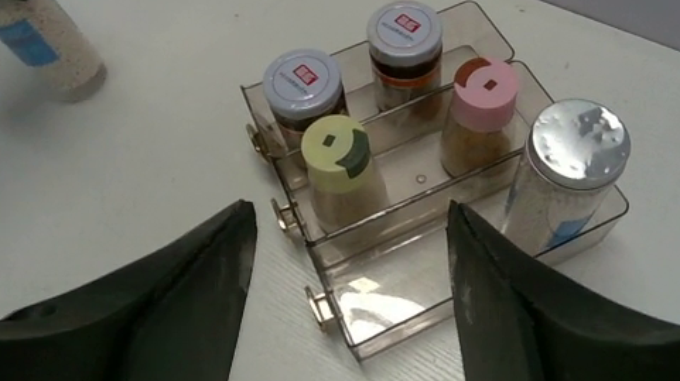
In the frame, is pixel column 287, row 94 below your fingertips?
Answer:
no
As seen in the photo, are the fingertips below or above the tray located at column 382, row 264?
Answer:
above
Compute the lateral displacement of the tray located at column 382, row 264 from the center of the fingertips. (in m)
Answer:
0.011m right
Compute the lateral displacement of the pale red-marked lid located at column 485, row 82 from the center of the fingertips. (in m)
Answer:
0.085m right
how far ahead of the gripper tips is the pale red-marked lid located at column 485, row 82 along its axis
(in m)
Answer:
0.211m
